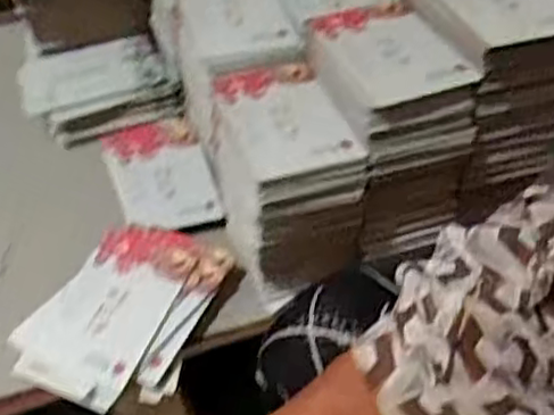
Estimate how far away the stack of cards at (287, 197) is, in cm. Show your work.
Edge pixels: (245, 69), (293, 295)
Real size: about 20.0 cm
Apparent size = sqrt((293 - 245)^2 + (295 - 69)^2) = 231 px
Focal length: about 760 px
Distance from the camera = focal length * real size / apparent size = 760 * 20.0 / 231 = 65.8 cm
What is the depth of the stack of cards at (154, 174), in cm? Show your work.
Edge pixels: (144, 123), (183, 230)
Real size: about 11.5 cm
Apparent size = sqrt((183 - 144)^2 + (230 - 123)^2) = 114 px
Distance from the camera = focal length * real size / apparent size = 760 * 11.5 / 114 = 76.7 cm
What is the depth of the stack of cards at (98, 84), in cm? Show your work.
Edge pixels: (21, 96), (181, 85)
Real size: about 17.9 cm
Apparent size = sqrt((181 - 21)^2 + (96 - 85)^2) = 160 px
Distance from the camera = focal length * real size / apparent size = 760 * 17.9 / 160 = 85.0 cm
